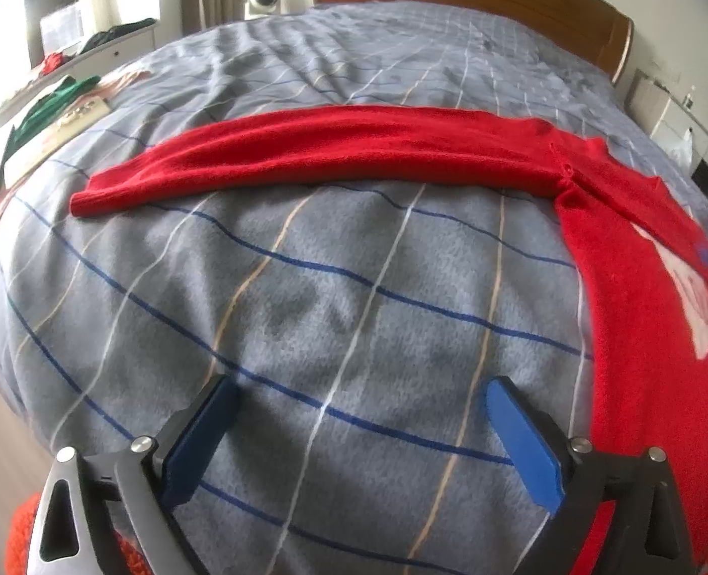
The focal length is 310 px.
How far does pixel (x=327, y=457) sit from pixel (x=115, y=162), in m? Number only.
0.234
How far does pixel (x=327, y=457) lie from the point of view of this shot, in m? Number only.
0.088
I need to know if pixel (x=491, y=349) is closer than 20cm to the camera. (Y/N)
Y
